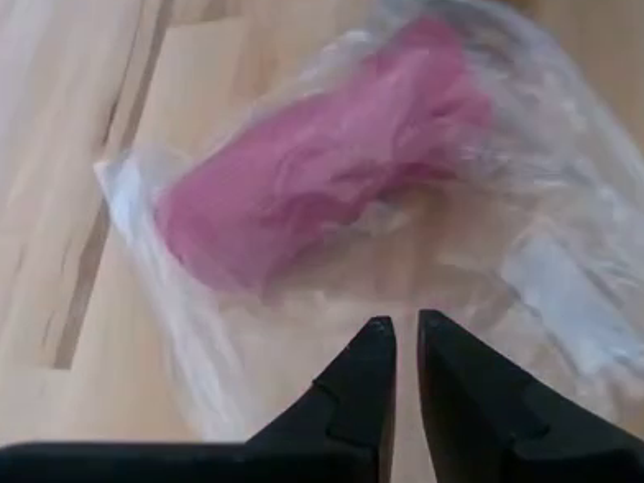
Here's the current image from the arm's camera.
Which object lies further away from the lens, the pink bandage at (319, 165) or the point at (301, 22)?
the point at (301, 22)
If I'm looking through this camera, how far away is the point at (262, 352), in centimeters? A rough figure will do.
19 cm
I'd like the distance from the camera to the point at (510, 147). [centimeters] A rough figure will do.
18 cm
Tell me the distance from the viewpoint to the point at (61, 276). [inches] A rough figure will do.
9 in
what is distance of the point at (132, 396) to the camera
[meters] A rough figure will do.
0.20 m
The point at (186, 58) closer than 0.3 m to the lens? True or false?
true
